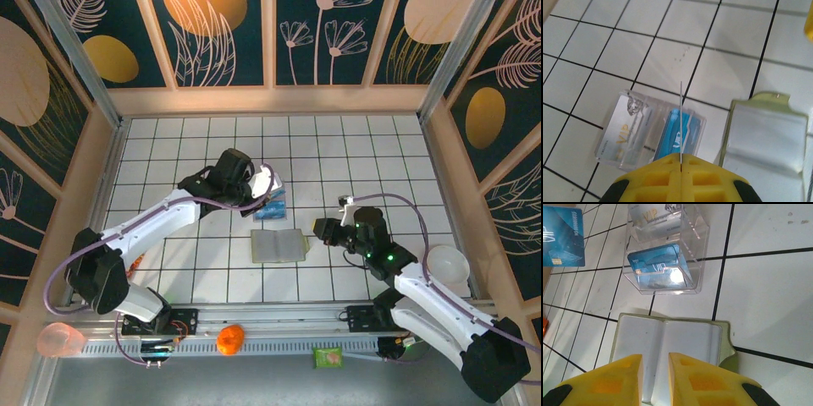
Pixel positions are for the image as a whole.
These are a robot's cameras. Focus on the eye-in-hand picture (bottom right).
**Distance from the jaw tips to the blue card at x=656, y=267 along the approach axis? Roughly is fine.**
18 cm

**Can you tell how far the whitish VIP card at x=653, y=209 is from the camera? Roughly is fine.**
26 cm

